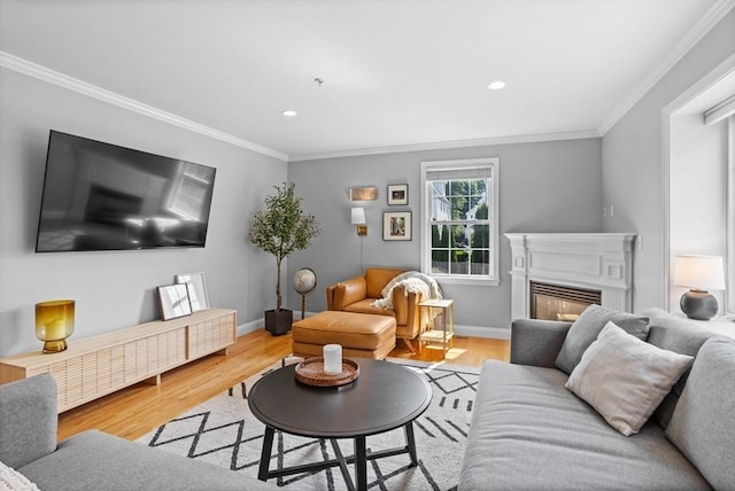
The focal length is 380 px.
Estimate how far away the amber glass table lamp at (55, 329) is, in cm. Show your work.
Edge pixels: (55, 300), (55, 353)
True size: about 36.1 cm
Size in pixels = 353 - 300 = 53 px
Distance from the camera = focal length * true size / size in pixels = 380 * 36.1 / 53 = 258.8 cm
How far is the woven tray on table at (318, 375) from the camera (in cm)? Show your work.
Edge pixels: (294, 372), (359, 372)
True size: about 33.7 cm
Size in pixels = 359 - 294 = 65 px
Distance from the camera = focal length * true size / size in pixels = 380 * 33.7 / 65 = 197.0 cm
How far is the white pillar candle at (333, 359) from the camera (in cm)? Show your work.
Edge pixels: (332, 343), (333, 375)
True size: about 16.3 cm
Size in pixels = sqrt((333 - 332)^2 + (375 - 343)^2) = 32 px
Distance from the camera = focal length * true size / size in pixels = 380 * 16.3 / 32 = 193.6 cm
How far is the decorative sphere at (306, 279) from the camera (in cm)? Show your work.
Edge pixels: (305, 267), (305, 294)
True size: about 36.0 cm
Size in pixels = 294 - 267 = 27 px
Distance from the camera = focal length * true size / size in pixels = 380 * 36.0 / 27 = 506.7 cm
